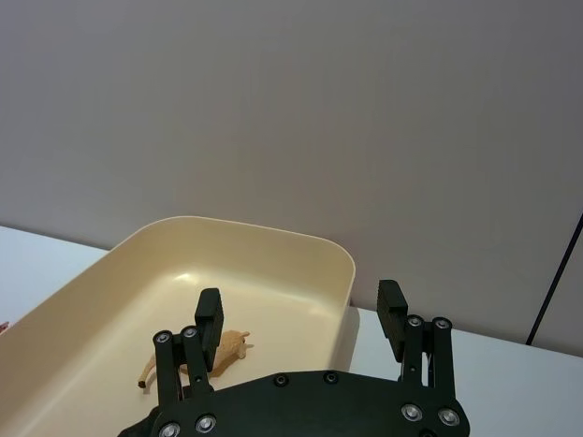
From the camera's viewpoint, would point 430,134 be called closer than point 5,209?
Yes

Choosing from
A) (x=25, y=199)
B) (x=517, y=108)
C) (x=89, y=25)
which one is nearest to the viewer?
(x=517, y=108)

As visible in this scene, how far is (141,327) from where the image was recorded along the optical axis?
39.2 centimetres

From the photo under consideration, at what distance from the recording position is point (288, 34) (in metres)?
0.305

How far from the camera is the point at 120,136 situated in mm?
413

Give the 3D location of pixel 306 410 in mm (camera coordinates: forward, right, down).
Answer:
(106, 4, 56)

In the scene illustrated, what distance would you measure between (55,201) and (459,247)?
513 mm

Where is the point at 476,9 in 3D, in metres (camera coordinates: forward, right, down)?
(0.257, 0.132, -0.148)

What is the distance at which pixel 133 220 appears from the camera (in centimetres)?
47.6

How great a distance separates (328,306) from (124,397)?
213 mm

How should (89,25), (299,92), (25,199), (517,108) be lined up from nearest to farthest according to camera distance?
(517,108) < (299,92) < (89,25) < (25,199)

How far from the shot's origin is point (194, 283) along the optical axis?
1.465 feet

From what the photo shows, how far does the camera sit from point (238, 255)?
42.6cm

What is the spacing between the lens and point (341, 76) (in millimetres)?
308

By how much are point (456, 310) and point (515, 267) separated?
0.077m

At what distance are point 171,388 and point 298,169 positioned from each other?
262mm

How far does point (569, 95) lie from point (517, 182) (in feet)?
0.239

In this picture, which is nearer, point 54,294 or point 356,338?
point 54,294

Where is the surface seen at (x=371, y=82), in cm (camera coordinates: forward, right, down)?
(30.3, 6.7, -11.3)

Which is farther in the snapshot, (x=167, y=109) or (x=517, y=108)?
(x=167, y=109)

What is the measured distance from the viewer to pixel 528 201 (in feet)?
1.019

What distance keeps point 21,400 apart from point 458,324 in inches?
16.40

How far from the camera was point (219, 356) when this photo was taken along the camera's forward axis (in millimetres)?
341
